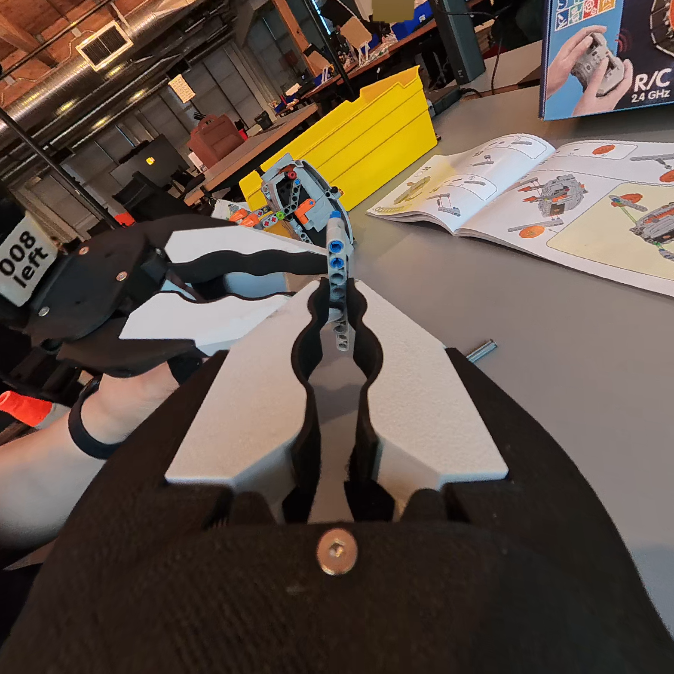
nearest pick (the point at (504, 497), the point at (444, 324)): the point at (504, 497)
the point at (444, 592) camera depth: 4.9 centimetres
camera-to-point at (224, 181) distance: 157.2 centimetres
